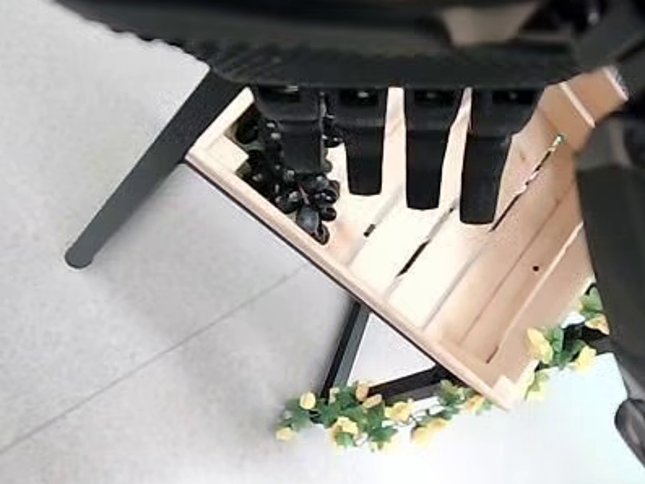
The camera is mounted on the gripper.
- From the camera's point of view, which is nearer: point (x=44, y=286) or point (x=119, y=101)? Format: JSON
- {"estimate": "point (x=44, y=286)"}
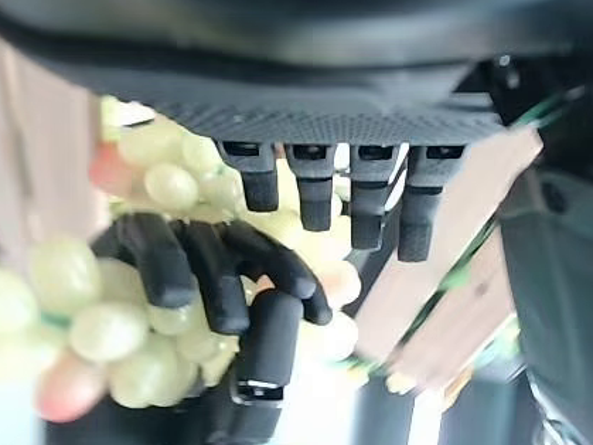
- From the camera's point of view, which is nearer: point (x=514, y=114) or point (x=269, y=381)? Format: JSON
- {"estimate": "point (x=514, y=114)"}
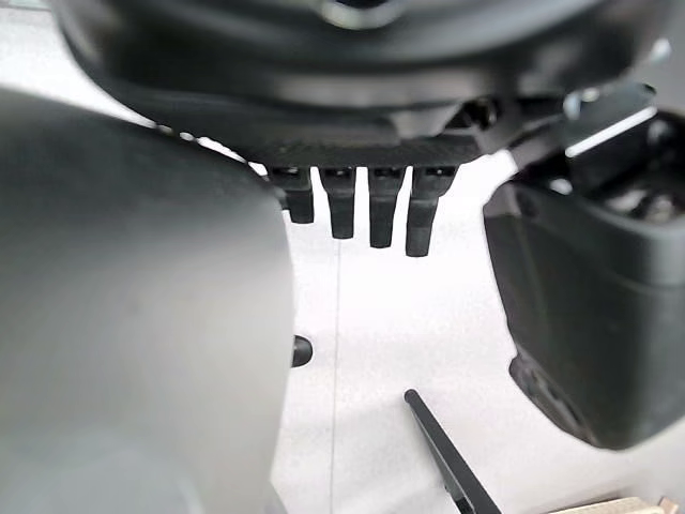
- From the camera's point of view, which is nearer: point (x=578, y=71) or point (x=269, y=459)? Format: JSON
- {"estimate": "point (x=578, y=71)"}
